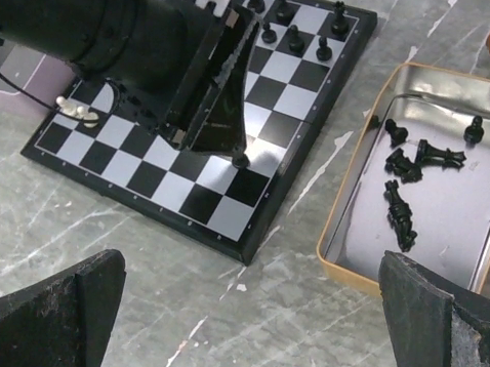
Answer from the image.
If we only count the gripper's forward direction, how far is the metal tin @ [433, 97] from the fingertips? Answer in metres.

0.256 m.

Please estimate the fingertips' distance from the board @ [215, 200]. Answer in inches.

10.1 in.

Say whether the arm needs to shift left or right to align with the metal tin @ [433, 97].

Right.

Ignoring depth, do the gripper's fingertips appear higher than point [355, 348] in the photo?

Yes.

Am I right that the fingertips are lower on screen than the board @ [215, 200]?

Yes.

